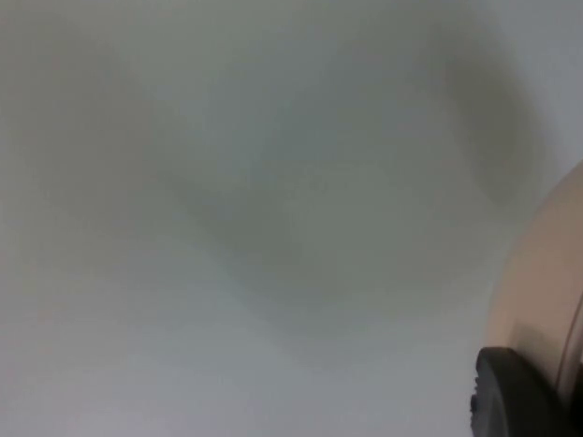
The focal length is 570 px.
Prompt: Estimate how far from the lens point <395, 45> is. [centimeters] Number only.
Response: 25.1

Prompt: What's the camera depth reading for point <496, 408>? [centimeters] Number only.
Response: 10.1

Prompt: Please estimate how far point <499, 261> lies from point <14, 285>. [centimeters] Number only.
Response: 21.8

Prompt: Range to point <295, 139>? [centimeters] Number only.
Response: 25.2

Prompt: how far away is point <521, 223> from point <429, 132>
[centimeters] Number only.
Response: 6.1

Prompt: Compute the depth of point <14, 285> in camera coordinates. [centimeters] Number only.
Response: 25.3

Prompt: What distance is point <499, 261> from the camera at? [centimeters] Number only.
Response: 26.7

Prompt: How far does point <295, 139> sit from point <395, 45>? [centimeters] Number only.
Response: 5.9

